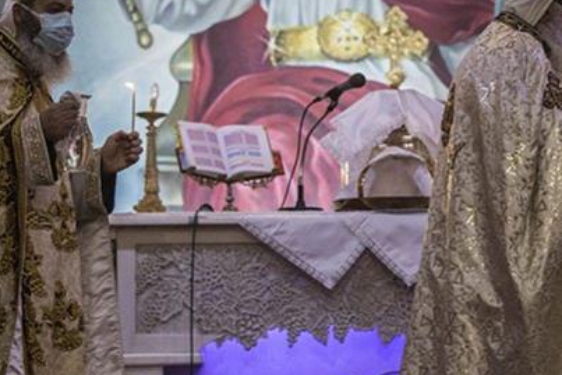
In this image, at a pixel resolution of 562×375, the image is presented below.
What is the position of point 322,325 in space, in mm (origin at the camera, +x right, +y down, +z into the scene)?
(167, 550, 8191)

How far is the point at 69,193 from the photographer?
6689mm

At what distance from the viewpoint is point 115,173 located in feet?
22.5

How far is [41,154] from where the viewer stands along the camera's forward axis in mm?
6573

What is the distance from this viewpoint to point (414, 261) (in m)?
8.11

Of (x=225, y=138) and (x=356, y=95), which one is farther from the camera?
(x=356, y=95)

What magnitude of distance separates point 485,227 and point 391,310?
1946 millimetres

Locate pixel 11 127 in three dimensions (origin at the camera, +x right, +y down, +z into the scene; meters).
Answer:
(-0.86, -0.19, 6.63)

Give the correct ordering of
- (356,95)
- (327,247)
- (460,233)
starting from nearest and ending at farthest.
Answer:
(460,233) → (327,247) → (356,95)

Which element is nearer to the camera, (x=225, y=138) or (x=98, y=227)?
(x=98, y=227)

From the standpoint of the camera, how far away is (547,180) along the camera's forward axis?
633cm

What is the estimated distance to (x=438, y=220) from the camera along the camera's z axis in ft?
20.9

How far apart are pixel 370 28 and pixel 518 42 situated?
4.98m

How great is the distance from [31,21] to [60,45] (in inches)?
4.8

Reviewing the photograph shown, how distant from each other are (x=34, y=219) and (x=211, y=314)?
1755 millimetres

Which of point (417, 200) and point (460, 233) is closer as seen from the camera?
point (460, 233)

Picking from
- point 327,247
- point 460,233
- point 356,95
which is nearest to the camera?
point 460,233

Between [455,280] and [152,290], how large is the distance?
7.43 feet

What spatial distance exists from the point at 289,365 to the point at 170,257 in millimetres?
715

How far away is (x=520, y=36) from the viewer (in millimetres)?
6483

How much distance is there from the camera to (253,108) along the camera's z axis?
11337 millimetres

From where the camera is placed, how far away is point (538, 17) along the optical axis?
6.52 m

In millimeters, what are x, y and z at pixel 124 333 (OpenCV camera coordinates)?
(-619, 582, 8255)
